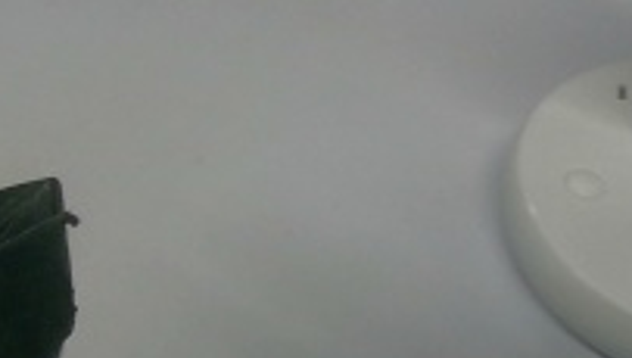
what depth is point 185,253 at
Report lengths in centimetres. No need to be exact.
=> 23
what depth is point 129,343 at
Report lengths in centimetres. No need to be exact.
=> 21
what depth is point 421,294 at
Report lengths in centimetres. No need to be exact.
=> 22
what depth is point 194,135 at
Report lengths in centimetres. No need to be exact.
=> 27
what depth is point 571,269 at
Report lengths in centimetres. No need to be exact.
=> 19
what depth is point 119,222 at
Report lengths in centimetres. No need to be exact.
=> 24
